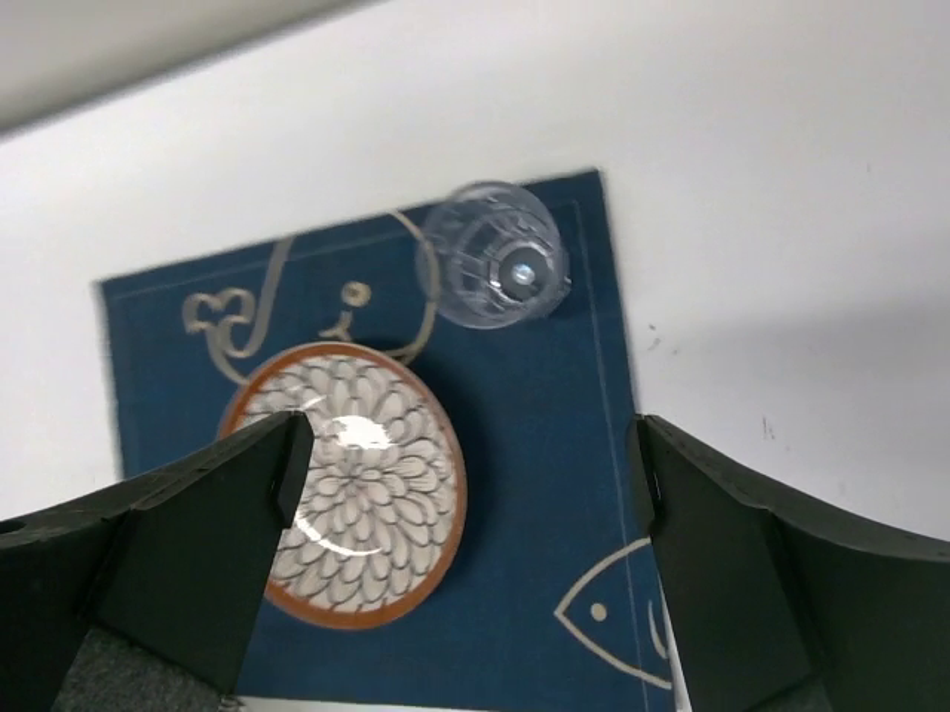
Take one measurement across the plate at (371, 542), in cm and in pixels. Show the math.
Physical span ≈ 20.2 cm
Opposite edges: (313, 344), (390, 620)
Span in the image = √((390 − 313)² + (620 − 344)²) = 287 px
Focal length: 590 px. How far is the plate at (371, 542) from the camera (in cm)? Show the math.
Depth = focal length × physical span / span in the image = 590 × 20.2 / 287 = 41.5 cm
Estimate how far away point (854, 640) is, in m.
0.060
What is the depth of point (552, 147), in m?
0.403
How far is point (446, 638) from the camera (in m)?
0.425
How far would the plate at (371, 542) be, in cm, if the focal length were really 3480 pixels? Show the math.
Depth = focal length × physical span / span in the image = 3480 × 20.2 / 287 = 244.9 cm
